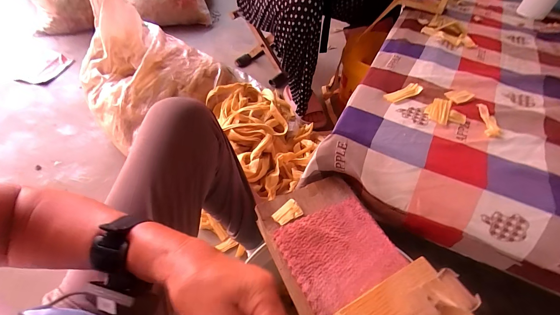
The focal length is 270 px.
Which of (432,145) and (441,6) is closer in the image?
(432,145)

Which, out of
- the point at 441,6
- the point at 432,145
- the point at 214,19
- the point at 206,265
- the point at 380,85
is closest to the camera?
the point at 206,265

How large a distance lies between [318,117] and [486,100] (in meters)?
0.59

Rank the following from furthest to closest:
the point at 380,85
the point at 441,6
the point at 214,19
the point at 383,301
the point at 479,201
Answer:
the point at 214,19, the point at 441,6, the point at 380,85, the point at 479,201, the point at 383,301

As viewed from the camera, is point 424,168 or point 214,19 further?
point 214,19

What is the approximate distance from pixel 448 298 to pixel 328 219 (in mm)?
191

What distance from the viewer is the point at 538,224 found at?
35.1 centimetres

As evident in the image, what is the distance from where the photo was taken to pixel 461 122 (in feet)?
1.45

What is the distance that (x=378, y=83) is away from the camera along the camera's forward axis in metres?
0.52

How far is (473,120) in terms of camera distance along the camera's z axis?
1.479 feet

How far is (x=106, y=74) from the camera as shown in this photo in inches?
32.88

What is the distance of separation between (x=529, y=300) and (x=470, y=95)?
55.1cm

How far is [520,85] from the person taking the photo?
20.86 inches

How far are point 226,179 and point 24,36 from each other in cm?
180.5

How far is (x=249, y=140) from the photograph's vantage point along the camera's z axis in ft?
2.56

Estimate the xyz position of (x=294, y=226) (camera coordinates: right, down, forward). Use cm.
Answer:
(2.2, 10.2, 40.8)

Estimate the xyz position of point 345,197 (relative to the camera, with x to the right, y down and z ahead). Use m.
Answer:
(0.107, 0.066, 0.448)

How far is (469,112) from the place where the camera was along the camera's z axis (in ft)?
1.51

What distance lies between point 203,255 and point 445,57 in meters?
0.62

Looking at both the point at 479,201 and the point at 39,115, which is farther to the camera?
the point at 39,115

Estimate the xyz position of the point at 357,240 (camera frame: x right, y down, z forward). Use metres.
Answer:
(0.113, 0.120, 0.397)

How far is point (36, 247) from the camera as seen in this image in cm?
25.9

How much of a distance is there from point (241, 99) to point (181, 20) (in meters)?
0.98
